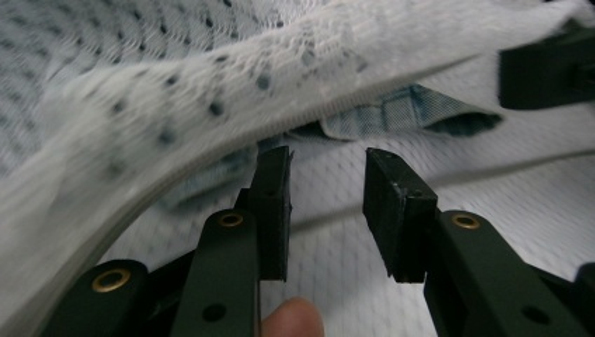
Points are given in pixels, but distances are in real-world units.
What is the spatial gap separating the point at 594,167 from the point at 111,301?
0.756 ft

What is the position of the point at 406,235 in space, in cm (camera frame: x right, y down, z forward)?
(2.7, 1.6, 7.5)

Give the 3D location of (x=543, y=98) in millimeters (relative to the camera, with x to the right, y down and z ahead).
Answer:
(98, -28, 121)

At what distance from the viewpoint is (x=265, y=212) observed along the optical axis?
81 mm

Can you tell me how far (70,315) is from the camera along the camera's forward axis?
5.2cm

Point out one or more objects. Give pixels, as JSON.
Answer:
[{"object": "raised zip hem", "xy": [212, 134]}]

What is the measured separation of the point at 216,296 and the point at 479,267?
0.160ft

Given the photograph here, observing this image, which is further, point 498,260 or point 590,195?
point 590,195

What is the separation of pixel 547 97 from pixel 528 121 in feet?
0.243

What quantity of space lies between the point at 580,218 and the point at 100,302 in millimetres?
199

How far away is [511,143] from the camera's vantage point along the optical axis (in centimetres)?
17.3

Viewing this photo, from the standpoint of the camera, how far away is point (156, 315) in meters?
0.060

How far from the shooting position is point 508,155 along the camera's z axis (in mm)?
169

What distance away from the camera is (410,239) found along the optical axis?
7.5cm

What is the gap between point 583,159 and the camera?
172 millimetres

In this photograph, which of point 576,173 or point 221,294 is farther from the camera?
point 576,173

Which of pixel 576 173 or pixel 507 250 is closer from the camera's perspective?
pixel 507 250

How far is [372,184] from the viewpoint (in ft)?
0.309
